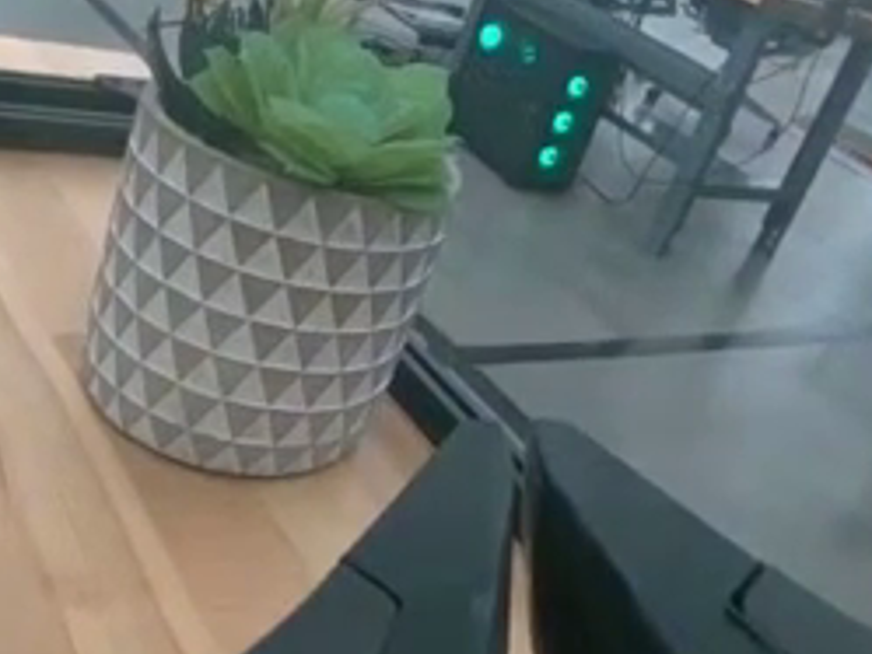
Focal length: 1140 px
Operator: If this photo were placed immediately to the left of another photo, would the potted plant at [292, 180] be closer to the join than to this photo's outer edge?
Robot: No.
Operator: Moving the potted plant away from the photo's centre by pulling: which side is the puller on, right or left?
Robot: Left.
